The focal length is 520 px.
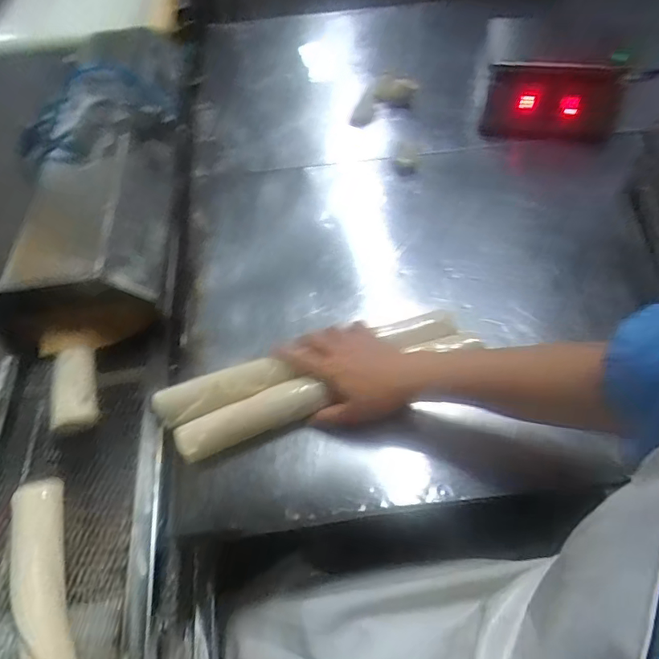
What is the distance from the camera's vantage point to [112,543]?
53.6 cm

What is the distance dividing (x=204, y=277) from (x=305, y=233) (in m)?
0.171

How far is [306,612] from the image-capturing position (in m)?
0.594

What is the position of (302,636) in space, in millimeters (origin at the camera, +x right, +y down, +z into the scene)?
(-30, 345, 583)

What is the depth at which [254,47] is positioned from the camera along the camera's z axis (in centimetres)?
103.6

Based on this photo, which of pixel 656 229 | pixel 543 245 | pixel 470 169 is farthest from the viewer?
pixel 470 169

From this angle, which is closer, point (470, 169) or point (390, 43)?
point (470, 169)

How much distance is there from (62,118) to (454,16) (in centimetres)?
78.6

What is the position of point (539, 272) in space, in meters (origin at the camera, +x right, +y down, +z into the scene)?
(0.295, -0.080, 0.728)

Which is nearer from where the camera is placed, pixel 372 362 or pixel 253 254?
pixel 372 362

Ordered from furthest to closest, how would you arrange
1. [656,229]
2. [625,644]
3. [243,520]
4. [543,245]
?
1. [543,245]
2. [656,229]
3. [243,520]
4. [625,644]

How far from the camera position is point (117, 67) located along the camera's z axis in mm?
865

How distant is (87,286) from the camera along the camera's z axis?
0.614 m

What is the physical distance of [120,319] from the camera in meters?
0.674

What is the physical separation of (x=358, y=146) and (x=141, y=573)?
767 millimetres

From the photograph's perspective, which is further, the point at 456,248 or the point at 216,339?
the point at 456,248

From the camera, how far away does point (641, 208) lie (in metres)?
0.723

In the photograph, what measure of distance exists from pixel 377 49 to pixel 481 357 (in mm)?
776

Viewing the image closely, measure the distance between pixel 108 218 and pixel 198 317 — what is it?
17.5cm

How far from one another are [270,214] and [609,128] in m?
0.580

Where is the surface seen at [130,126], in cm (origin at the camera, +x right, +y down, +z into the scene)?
(-30.6, -31.2, 79.7)

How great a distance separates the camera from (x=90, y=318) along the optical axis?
67.1cm

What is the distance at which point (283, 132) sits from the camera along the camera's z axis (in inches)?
37.98
